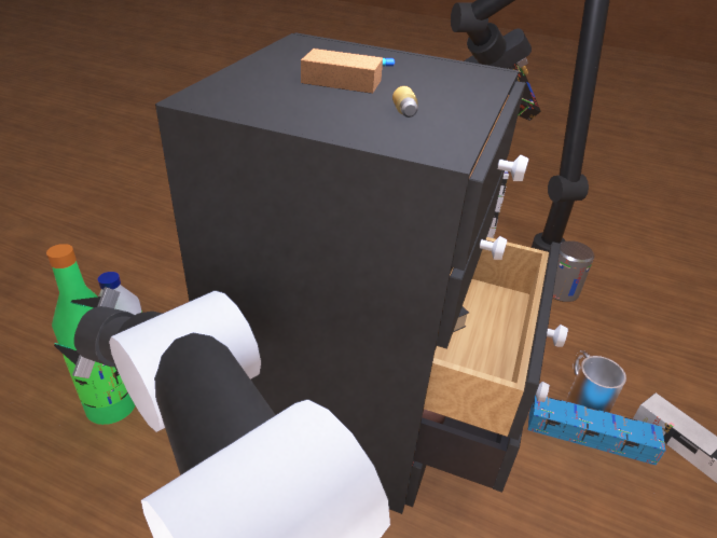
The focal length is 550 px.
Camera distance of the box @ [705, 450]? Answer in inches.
32.7 inches
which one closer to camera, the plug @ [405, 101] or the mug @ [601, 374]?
the plug
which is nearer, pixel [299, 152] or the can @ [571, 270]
pixel [299, 152]
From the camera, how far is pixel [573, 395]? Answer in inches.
36.0 inches
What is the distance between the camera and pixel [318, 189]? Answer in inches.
20.1 inches
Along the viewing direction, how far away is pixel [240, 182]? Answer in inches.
21.2 inches
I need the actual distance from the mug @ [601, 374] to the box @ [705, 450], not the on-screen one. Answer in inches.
7.0 inches
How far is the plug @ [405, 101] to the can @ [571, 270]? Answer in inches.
28.0 inches
